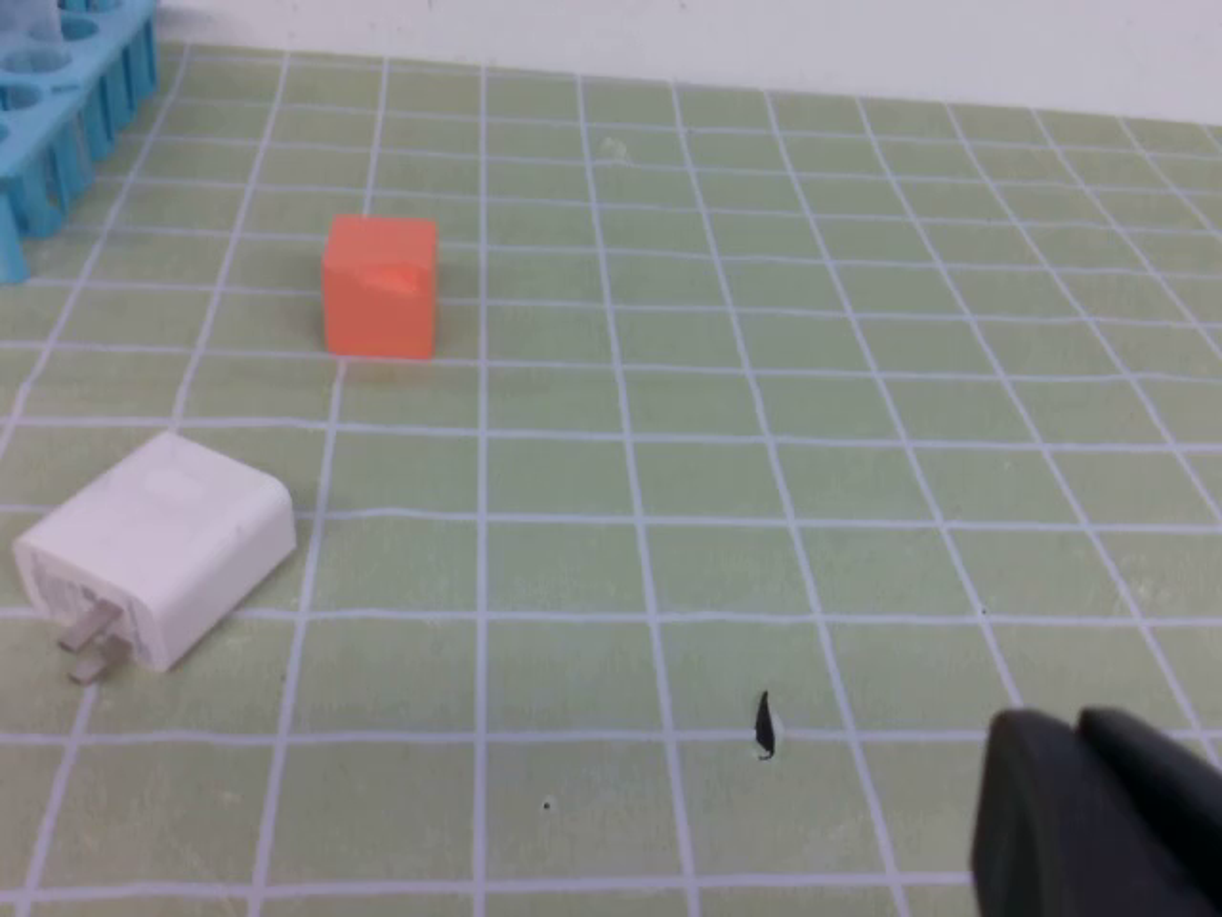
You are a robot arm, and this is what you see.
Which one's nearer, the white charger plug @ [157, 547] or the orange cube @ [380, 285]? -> the white charger plug
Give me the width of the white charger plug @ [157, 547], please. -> 6.5cm
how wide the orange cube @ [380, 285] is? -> 3.7cm
